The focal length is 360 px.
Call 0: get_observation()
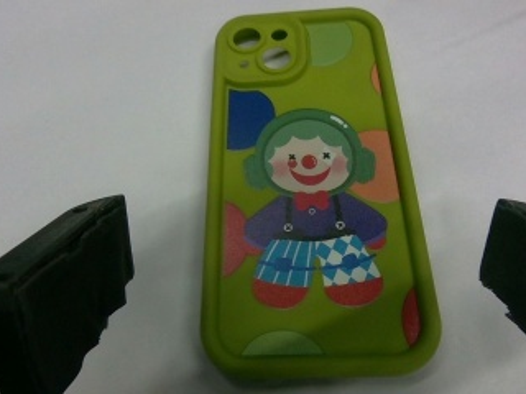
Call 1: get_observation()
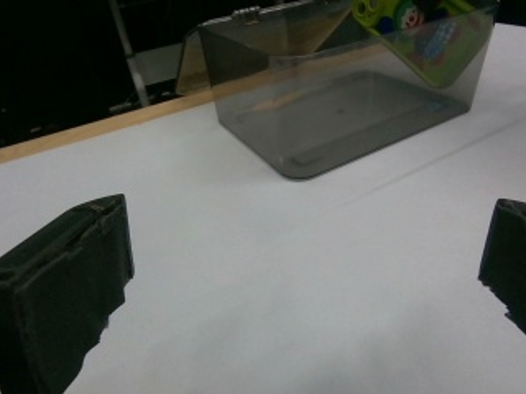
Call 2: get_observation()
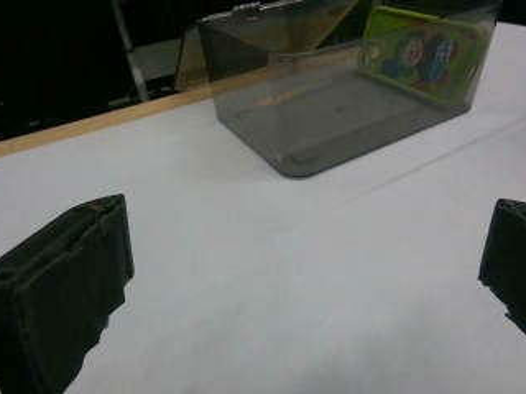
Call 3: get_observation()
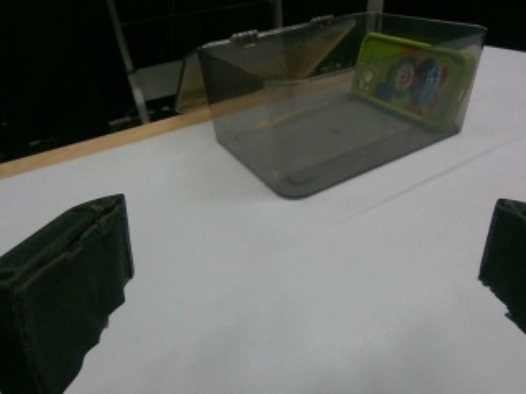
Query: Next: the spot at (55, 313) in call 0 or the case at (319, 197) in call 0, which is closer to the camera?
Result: The spot at (55, 313) in call 0
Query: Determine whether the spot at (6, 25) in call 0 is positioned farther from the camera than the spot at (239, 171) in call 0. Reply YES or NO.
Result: YES
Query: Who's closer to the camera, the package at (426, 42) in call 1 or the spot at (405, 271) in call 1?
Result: The spot at (405, 271) in call 1
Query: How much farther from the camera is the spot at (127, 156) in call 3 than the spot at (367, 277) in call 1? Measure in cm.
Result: 18.4 centimeters
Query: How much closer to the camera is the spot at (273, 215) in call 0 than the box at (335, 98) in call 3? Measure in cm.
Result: 13.3 centimeters
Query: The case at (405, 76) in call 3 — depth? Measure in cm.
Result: Roughly 28.5 centimeters
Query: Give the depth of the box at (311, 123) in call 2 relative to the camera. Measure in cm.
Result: Roughly 26.1 centimeters
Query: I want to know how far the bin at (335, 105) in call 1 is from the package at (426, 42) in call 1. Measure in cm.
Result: Roughly 9.2 centimeters
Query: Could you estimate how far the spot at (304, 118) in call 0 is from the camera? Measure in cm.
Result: Roughly 14.3 centimeters
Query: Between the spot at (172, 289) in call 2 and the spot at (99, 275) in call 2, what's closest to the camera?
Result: The spot at (99, 275) in call 2
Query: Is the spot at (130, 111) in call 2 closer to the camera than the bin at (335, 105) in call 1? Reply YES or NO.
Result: NO
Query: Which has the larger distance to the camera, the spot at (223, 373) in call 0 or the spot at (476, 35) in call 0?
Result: The spot at (476, 35) in call 0
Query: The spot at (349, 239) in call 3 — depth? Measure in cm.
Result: Roughly 25.3 centimeters
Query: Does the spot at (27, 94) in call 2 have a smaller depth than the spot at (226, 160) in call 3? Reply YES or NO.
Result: NO
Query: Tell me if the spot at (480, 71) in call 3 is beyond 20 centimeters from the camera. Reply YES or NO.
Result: YES
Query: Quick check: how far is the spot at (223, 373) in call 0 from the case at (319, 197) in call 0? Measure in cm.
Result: Roughly 7.0 centimeters
